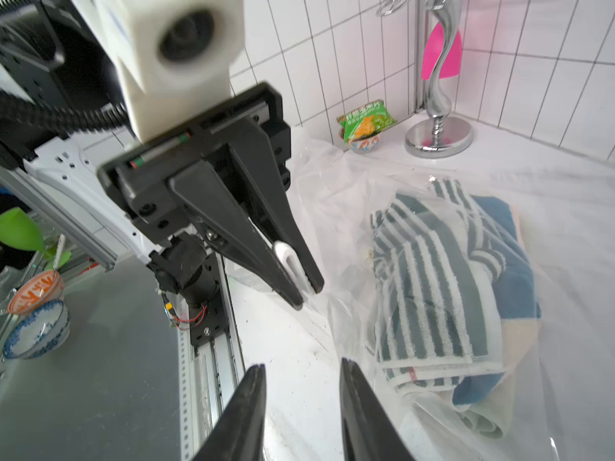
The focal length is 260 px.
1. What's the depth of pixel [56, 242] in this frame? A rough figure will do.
That's 74 cm.
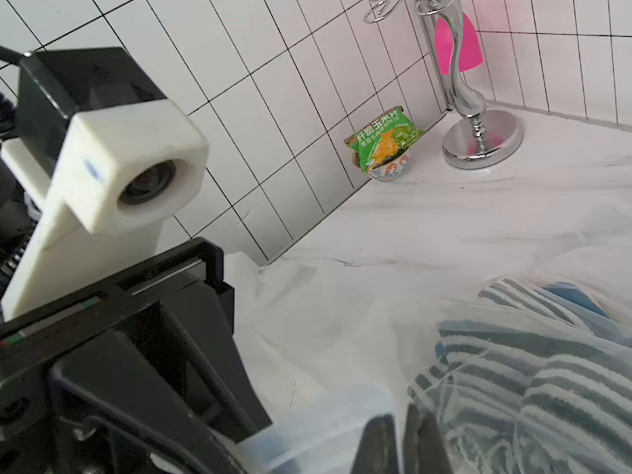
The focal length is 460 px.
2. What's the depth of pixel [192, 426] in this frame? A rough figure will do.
That's 16 cm.
